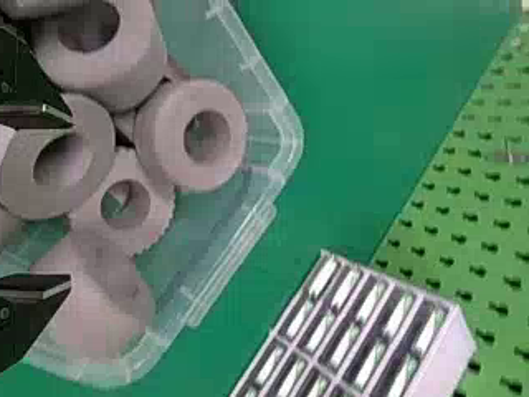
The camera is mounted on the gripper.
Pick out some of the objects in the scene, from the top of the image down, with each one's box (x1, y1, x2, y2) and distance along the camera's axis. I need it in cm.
gray cylindrical ring: [33, 0, 167, 111], 25.9 cm
gray cylindrical ring: [134, 79, 248, 192], 35.7 cm

